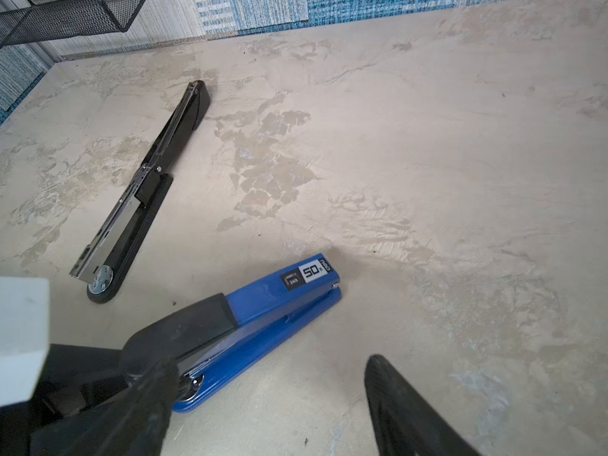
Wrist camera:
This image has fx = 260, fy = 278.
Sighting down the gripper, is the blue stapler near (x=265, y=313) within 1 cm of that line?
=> no
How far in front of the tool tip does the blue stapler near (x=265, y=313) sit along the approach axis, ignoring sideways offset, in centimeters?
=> The forward offset of the blue stapler near (x=265, y=313) from the gripper's fingertips along the approach axis is 6.0 cm.
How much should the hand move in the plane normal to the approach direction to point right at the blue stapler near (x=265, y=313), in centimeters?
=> Aligning the claw with the blue stapler near (x=265, y=313) in the gripper's frame takes 0.2 cm to the left and 3.1 cm down.
